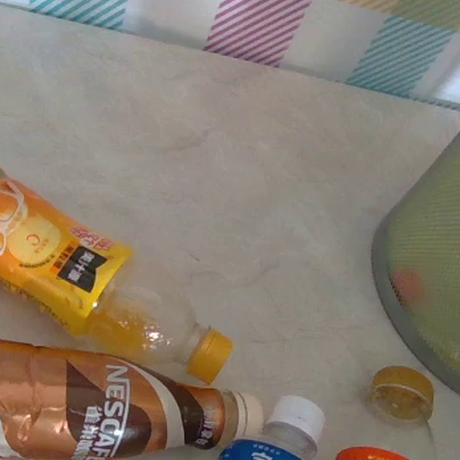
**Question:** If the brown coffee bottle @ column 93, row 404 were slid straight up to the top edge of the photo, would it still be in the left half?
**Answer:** yes

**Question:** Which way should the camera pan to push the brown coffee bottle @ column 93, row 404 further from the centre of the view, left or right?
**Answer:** right

